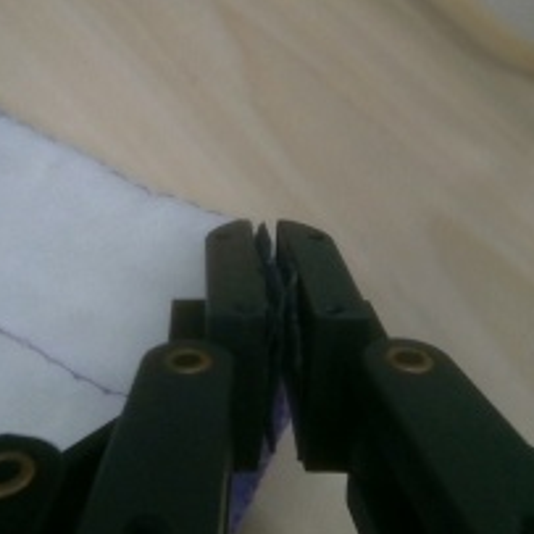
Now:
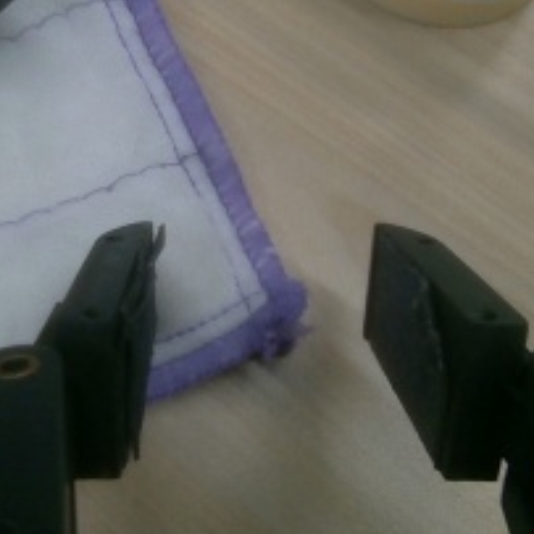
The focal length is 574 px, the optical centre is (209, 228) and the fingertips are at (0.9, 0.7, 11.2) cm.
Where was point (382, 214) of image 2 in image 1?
[475, 237]
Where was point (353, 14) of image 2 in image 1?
[463, 58]
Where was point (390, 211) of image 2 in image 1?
[483, 236]
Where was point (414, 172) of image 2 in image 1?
[507, 204]
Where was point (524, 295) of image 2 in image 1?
out of view
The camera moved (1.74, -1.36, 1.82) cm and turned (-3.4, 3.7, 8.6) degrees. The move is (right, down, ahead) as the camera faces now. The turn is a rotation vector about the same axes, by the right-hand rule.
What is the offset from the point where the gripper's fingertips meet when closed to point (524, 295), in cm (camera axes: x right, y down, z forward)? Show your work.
Match in image 1: out of view, so can't triangulate
Depth by eye ≈ 12.7 cm
Right of the camera = (x - centre x) × depth / focal length = (524 - 209) × 12.7 / 574 = 7.0 cm
Down from the camera = (y - centre y) × depth / focal length = (295 - 228) × 12.7 / 574 = 1.5 cm
From the fingertips = (right, down, depth) - fingertips = (7.0, 1.5, 12.7) - (0.9, 0.7, 11.2) = (6.1, 0.8, 1.5) cm
Between the fingers? no
